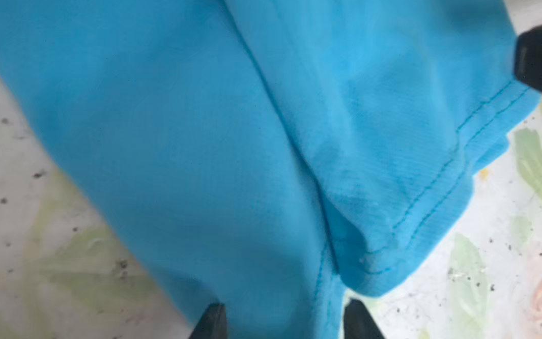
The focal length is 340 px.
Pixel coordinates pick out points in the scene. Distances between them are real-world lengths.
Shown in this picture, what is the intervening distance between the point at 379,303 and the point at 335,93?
0.09 metres

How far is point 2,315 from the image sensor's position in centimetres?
9.8

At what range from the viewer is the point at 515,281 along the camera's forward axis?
0.19m

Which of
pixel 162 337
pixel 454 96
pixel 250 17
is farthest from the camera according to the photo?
pixel 454 96

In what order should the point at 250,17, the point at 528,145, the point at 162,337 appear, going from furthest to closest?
the point at 528,145 > the point at 162,337 > the point at 250,17

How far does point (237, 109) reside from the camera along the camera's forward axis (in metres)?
0.10

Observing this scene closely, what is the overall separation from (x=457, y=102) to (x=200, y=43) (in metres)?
0.11

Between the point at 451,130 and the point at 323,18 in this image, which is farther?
the point at 451,130

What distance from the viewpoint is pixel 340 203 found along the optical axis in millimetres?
110

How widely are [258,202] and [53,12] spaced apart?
73 millimetres

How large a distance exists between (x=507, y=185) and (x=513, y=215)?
17 millimetres

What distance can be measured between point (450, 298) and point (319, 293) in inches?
3.69

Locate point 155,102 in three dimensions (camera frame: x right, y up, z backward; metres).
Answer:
(-0.032, 0.018, -0.098)

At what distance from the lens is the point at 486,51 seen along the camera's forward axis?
0.481ft

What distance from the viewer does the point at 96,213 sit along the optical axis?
0.10m

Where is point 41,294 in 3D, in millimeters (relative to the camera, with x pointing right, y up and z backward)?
(-62, -31, -101)

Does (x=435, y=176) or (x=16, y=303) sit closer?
(x=16, y=303)

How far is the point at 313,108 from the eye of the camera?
10.4 cm

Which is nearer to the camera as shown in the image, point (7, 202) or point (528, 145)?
point (7, 202)

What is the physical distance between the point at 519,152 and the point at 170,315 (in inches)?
7.59

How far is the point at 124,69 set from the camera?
96 mm

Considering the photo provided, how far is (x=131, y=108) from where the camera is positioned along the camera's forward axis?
0.10 m

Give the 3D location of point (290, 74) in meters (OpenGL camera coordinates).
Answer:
(0.006, 0.027, -0.100)
